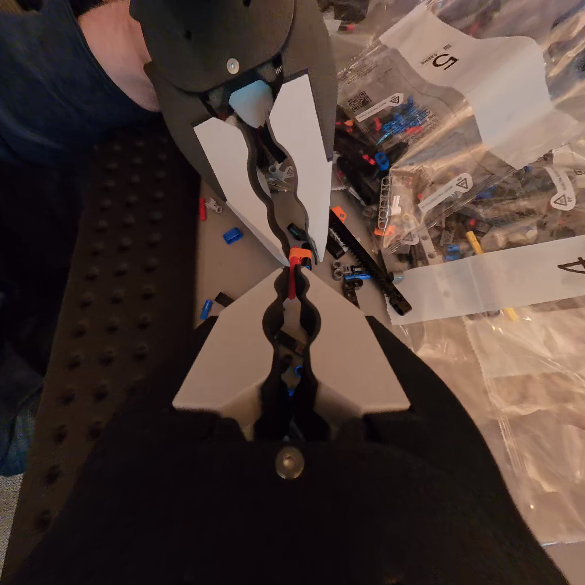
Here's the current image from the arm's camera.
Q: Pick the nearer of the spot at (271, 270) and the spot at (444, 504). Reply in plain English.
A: Going with the spot at (444, 504).
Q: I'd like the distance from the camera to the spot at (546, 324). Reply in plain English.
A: That's 0.167 meters.
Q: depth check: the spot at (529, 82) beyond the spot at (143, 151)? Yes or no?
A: No
